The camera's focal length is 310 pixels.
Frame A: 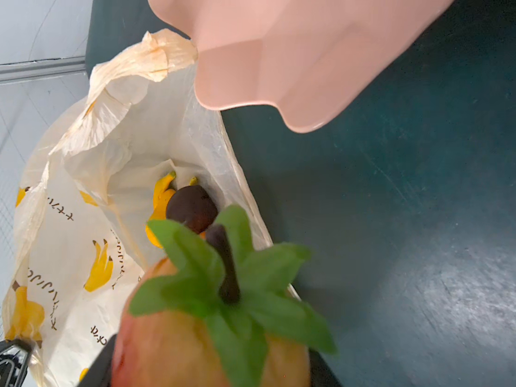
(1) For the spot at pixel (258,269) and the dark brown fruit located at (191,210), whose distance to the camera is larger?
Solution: the dark brown fruit located at (191,210)
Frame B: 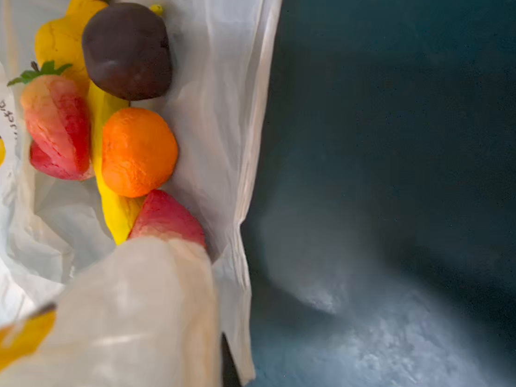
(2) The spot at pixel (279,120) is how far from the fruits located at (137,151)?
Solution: 8.8 cm
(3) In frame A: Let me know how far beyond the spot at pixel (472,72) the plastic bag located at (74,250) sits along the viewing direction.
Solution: 13.0 cm
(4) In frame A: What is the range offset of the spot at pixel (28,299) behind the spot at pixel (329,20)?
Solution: 6.7 cm
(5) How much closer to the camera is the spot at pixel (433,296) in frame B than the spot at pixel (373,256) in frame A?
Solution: 10.4 cm
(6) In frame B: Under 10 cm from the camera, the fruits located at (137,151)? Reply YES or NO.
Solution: NO
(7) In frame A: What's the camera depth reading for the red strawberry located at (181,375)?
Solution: 6.1 cm
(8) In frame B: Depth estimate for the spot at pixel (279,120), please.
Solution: 16.1 cm
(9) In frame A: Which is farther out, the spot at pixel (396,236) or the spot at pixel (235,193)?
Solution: the spot at pixel (235,193)
